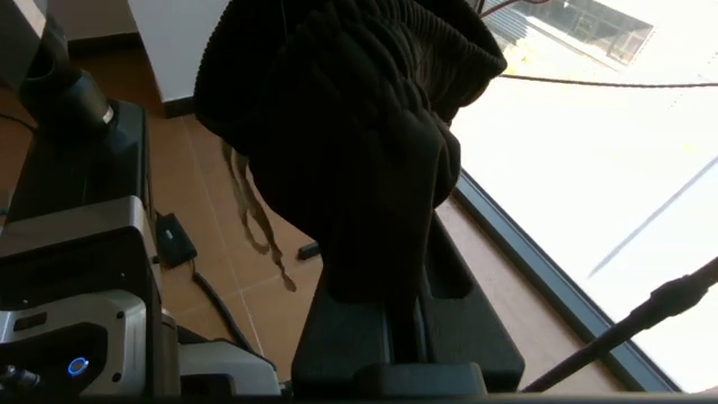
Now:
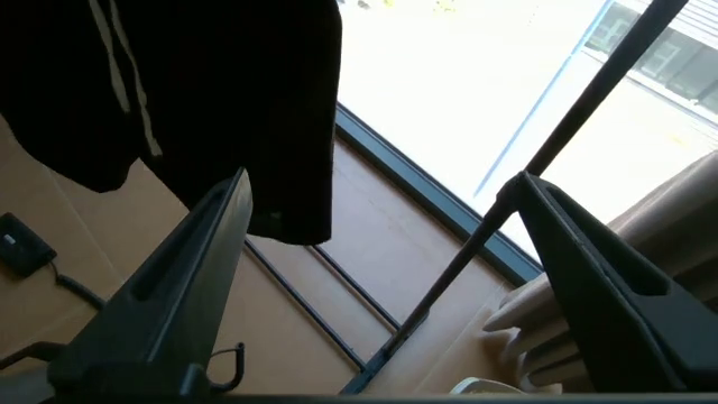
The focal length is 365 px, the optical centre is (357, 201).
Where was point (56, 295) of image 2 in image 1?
[190, 289]
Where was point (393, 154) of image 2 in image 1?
[506, 222]
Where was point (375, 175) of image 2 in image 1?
[484, 240]
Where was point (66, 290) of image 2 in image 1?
[198, 286]
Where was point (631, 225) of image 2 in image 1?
out of view
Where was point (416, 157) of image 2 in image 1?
[531, 230]
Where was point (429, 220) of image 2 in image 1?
[536, 298]
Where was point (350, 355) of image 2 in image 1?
out of view
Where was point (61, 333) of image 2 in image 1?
[187, 323]
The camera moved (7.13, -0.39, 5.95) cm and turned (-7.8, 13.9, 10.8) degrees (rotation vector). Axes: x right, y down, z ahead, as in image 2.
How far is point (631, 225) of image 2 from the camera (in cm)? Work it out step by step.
Same point in image 1: out of view, so can't triangulate
Depth ≈ 65.3 cm
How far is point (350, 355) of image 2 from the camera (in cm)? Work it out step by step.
Same point in image 1: out of view, so can't triangulate
Depth ≈ 103.4 cm
